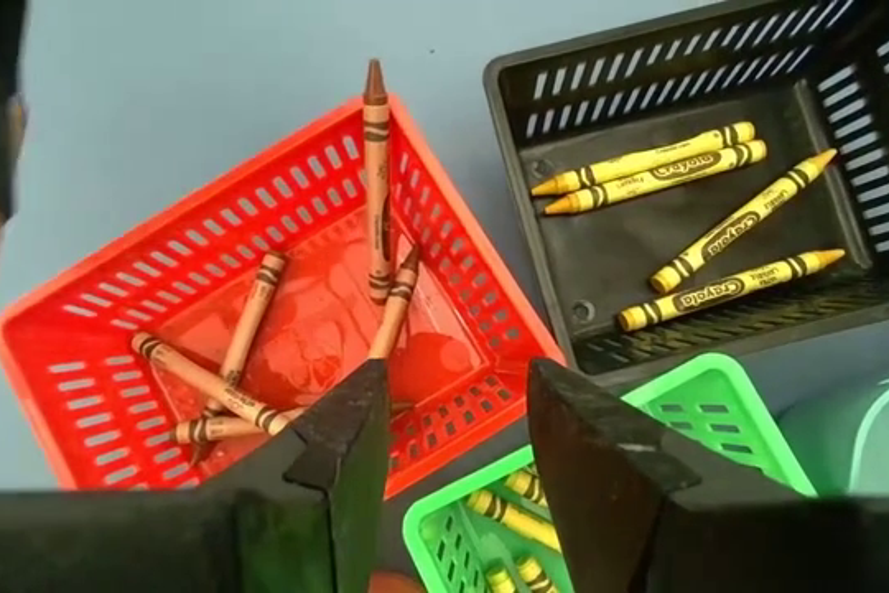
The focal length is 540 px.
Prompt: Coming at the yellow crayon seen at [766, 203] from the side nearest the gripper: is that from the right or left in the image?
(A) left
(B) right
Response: A

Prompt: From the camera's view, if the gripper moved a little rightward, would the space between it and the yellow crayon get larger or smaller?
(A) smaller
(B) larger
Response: A

